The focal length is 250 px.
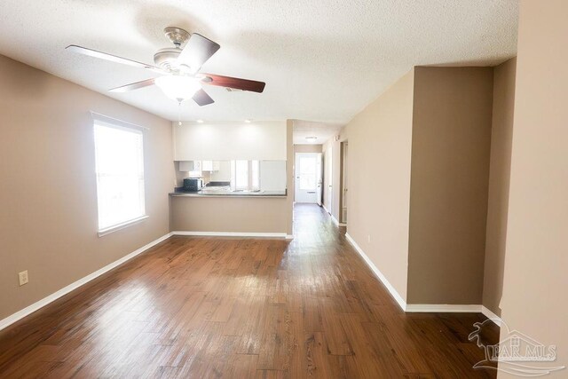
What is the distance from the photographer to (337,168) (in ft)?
21.0

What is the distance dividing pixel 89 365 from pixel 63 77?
2.88m

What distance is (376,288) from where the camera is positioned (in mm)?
2990

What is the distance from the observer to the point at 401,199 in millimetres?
2619

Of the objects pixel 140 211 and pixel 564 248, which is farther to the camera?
pixel 140 211

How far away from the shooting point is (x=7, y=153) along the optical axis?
223 cm

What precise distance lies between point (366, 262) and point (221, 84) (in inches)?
125

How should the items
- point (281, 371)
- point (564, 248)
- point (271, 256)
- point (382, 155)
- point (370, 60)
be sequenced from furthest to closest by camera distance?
1. point (271, 256)
2. point (382, 155)
3. point (370, 60)
4. point (281, 371)
5. point (564, 248)

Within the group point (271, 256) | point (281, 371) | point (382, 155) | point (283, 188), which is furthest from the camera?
point (283, 188)

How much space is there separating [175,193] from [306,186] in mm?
6223

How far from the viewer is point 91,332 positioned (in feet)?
7.00

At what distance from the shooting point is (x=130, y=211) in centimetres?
405

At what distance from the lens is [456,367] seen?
179 cm

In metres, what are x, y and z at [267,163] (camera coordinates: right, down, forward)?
(-0.37, -0.58, 5.54)

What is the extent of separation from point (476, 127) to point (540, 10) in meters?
1.78

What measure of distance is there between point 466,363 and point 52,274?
3.96 m

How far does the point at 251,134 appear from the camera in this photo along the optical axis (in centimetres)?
520

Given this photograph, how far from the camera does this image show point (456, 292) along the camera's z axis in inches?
97.8

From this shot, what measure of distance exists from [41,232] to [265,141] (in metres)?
3.68

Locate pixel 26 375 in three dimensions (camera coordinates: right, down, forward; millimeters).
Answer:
(-1756, 1270, 1680)

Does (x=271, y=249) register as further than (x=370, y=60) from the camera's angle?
Yes

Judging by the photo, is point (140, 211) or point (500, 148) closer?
point (500, 148)

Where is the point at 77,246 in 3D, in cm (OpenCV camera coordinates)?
(-248, 68, 297)
